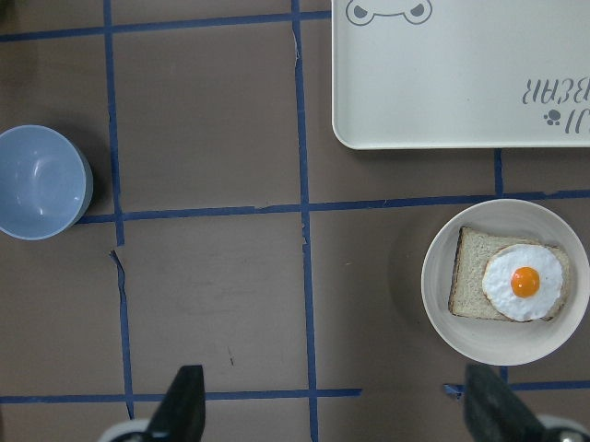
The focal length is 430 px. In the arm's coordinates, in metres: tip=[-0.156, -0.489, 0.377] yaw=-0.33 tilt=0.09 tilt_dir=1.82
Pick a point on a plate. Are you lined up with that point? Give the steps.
Plate: pixel (494, 343)
Spot straight below the gripper: (322, 258)
Error right in the image ≈ 0.211 m
Error up in the image ≈ -0.103 m
Image right, in the arm's axes = (cos(yaw), sin(yaw)) = (cos(-0.33), sin(-0.33)) = (0.946, -0.324)
Image up, in the arm's axes = (-sin(yaw), cos(yaw)) = (0.324, 0.946)
Move = error right × image right + error up × image up = 0.211 × (0.946, -0.324) + (-0.103) × (0.324, 0.946) = (0.166, -0.166) m
Goal = tip + move = (-0.156, -0.489) + (0.166, -0.166) = (0.010, -0.655) m
Length of the move = √(0.166² + (-0.166)²) = 0.235 m
Lined up (within 0.02 m)? 0.235 ≥ 0.02, so no
